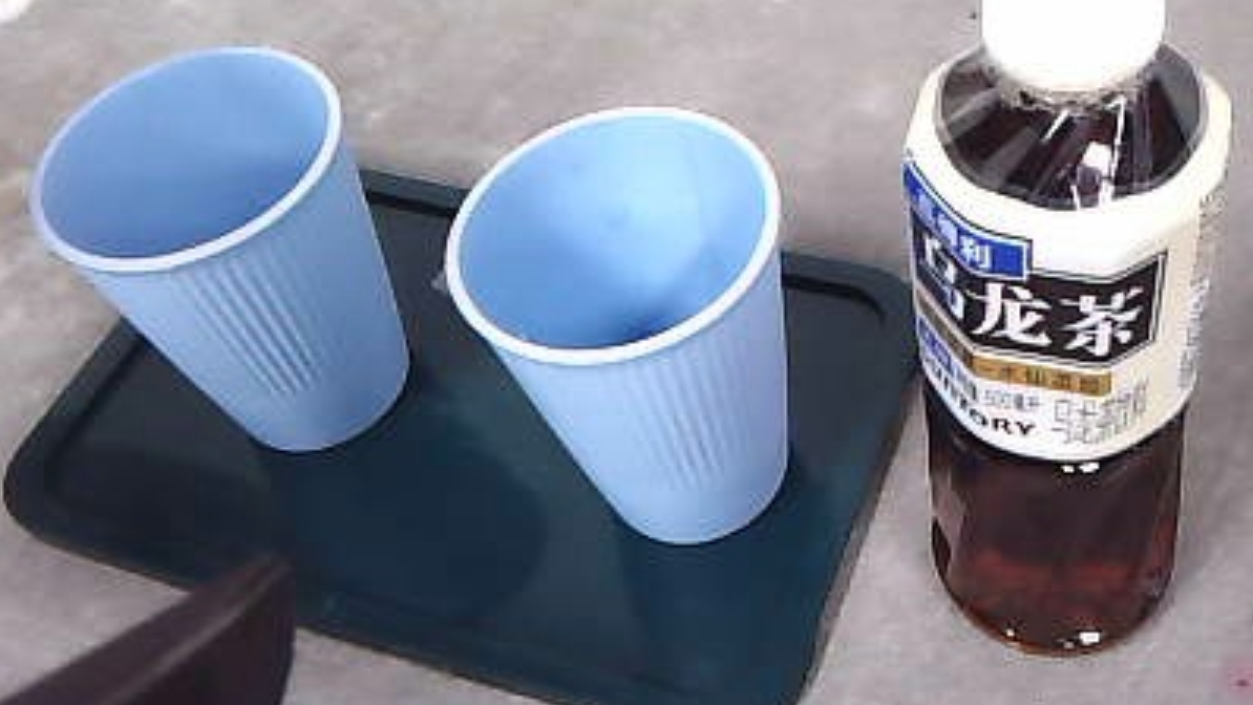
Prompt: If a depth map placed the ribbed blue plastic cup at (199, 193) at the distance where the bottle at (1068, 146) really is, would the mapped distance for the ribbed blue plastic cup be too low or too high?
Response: too low

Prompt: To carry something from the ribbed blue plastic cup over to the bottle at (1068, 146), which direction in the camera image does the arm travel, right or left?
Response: right

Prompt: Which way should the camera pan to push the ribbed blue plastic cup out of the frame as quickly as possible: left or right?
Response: right

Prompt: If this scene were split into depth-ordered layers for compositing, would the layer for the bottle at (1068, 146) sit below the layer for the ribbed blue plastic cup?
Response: no

